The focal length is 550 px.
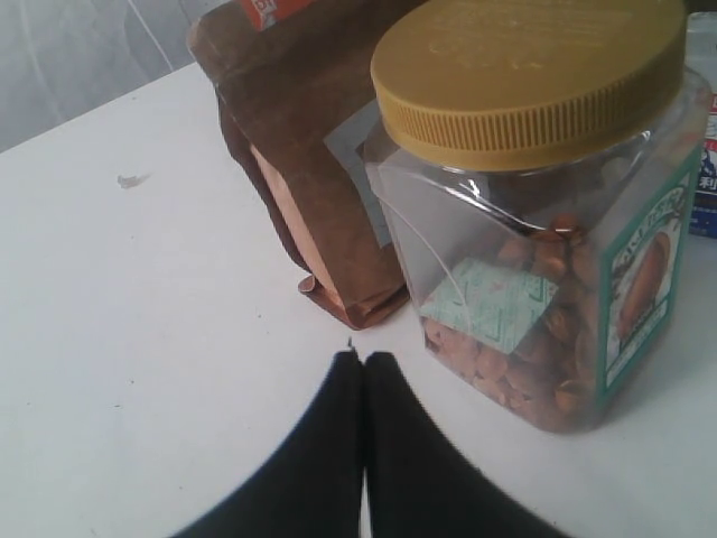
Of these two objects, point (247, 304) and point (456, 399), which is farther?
point (247, 304)

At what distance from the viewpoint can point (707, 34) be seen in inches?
9.27

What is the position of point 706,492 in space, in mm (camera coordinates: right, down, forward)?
(125, 89, 200)

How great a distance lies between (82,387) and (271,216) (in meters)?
0.16

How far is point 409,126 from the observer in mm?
153

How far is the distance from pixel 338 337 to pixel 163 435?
0.10 meters

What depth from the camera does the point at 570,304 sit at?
17.5 centimetres

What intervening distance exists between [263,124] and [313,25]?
0.05 metres

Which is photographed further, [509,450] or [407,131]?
[509,450]

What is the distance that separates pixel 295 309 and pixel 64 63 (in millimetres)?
549

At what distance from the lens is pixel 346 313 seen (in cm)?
29.2

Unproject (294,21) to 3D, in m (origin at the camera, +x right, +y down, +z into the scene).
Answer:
(-0.026, -0.091, 0.227)

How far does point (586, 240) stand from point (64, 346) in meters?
0.33

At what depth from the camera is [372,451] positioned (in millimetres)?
87

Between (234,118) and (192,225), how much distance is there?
215mm

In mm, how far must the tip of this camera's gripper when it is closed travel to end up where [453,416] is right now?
144

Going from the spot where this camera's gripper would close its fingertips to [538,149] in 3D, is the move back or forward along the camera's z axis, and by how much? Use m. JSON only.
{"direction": "forward", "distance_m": 0.020}

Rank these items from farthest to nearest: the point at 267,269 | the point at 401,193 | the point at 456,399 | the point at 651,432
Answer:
the point at 267,269 → the point at 456,399 → the point at 651,432 → the point at 401,193

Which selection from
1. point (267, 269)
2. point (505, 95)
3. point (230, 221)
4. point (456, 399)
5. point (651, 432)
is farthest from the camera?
point (230, 221)

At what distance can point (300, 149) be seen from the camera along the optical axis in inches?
9.44

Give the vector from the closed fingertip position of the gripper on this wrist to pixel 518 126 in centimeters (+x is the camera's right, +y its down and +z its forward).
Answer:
(3.8, -6.1, 1.7)

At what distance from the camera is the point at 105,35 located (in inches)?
27.20

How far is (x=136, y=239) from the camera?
0.43 m

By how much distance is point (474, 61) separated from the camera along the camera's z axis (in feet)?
0.51

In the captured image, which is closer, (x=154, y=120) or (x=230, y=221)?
(x=230, y=221)

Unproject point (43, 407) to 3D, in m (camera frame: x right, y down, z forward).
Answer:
(-0.181, 0.094, 0.321)

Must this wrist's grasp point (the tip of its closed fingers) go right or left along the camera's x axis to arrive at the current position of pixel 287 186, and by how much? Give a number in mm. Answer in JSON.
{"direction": "left", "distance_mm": 32}
